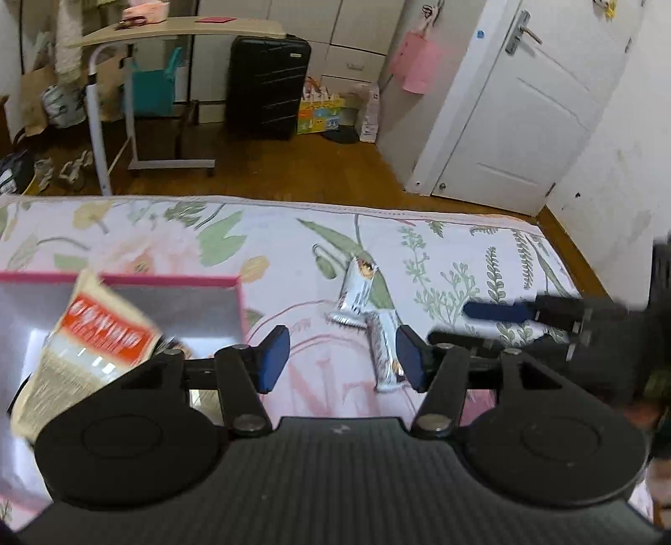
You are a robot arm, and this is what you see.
Distance between the spot at pixel (467, 255) and the cream snack bag located at (84, 344) please
Use cm. approx 52.8 cm
Looking at this photo, is the white door located at (524, 105) or the cream snack bag located at (84, 344) farther from where the picture was taken? Looks like the white door.
Along the viewing direction, how far away is the pink box located at (189, 280)? Use cm. About 23.5 cm.
